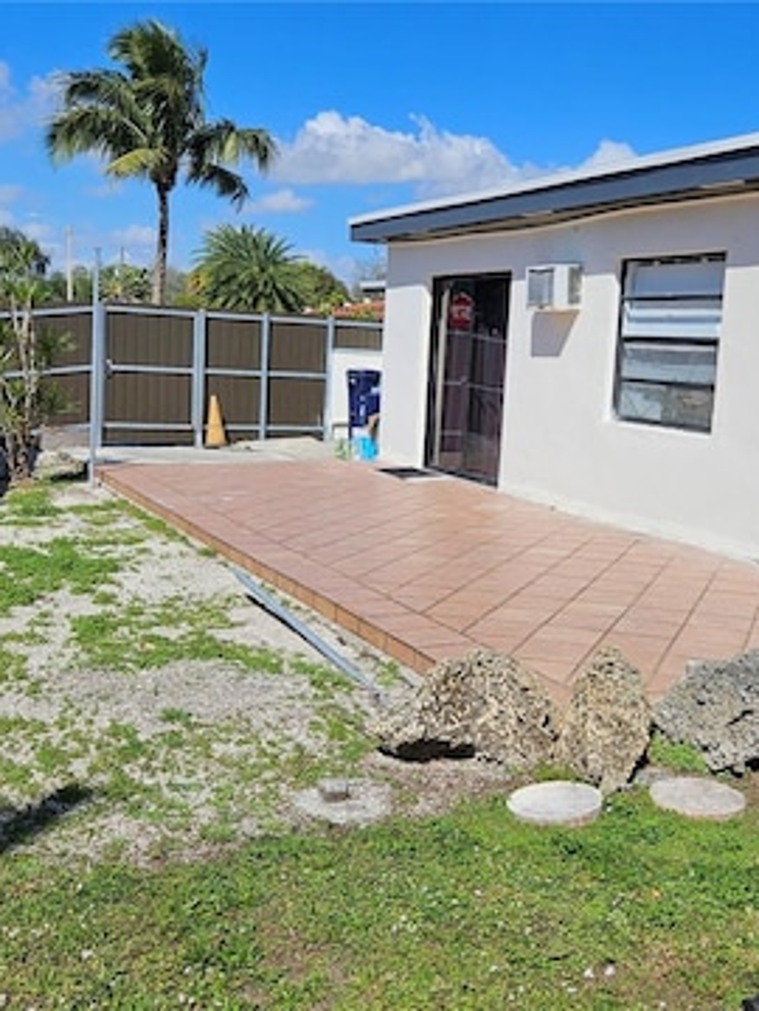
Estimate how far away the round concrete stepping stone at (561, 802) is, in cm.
352.1
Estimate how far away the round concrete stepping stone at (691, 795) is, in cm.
360.7
